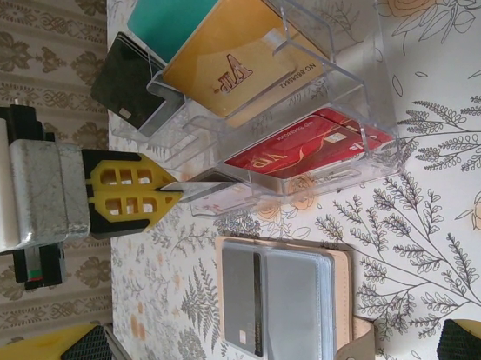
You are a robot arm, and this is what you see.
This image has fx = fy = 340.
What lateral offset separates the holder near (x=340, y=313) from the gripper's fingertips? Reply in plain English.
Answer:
The left/right gap between the gripper fingers and the holder near (x=340, y=313) measures 4.4 centimetres right.
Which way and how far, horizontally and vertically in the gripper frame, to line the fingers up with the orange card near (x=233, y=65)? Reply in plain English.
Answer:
The sideways and vertical offset from the gripper's axis to the orange card near (x=233, y=65) is 1.9 centimetres left and 6.5 centimetres up.
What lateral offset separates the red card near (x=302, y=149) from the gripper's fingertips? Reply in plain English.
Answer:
The left/right gap between the gripper fingers and the red card near (x=302, y=149) measures 1.9 centimetres right.
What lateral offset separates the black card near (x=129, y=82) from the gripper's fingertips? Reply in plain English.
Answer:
The left/right gap between the gripper fingers and the black card near (x=129, y=82) measures 9.8 centimetres left.
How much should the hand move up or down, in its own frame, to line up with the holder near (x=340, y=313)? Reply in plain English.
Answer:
The gripper's vertical error to the holder near (x=340, y=313), expressed in its own frame, is 7.9 centimetres down.
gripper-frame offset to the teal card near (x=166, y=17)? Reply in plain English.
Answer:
Measured from the fingertips in the gripper's own frame, the teal card near (x=166, y=17) lies 5.6 centimetres left, 8.8 centimetres up and 14.1 centimetres forward.
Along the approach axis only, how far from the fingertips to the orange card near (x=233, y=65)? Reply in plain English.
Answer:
The forward distance from the fingertips along the tool axis to the orange card near (x=233, y=65) is 12.3 centimetres.
